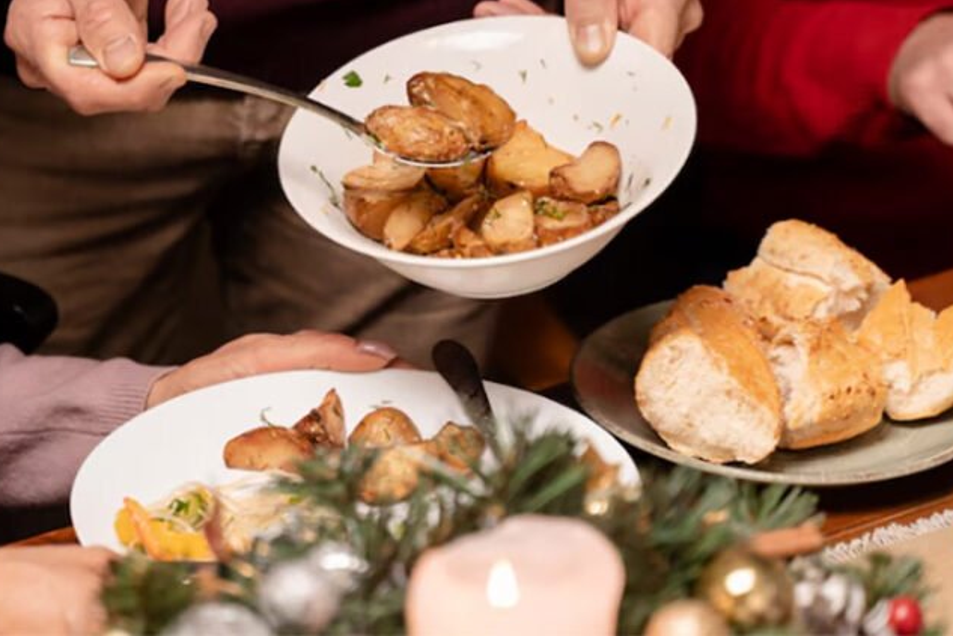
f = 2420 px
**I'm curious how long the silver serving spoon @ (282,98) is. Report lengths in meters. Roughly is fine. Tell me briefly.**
It's 0.2m long.

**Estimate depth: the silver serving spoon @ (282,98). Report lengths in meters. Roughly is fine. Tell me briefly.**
About 1.2m.

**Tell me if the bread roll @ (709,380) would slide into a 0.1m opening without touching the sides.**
Yes.

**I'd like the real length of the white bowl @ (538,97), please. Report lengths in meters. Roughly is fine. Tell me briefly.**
Maybe 0.2m.

